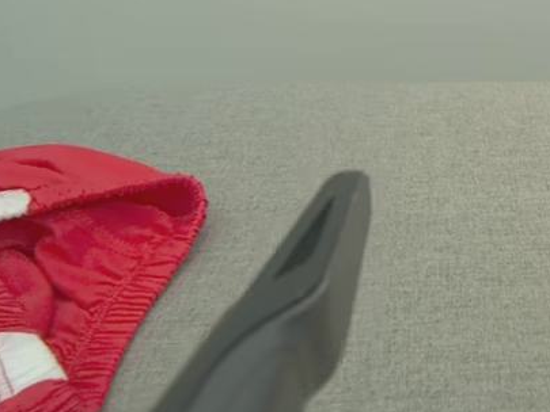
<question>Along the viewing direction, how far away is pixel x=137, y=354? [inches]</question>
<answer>10.1in</answer>
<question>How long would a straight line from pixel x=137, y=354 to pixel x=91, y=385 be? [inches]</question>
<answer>0.7in</answer>
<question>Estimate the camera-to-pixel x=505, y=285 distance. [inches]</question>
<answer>9.7in</answer>
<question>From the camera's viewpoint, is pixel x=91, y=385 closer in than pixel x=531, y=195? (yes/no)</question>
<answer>yes</answer>
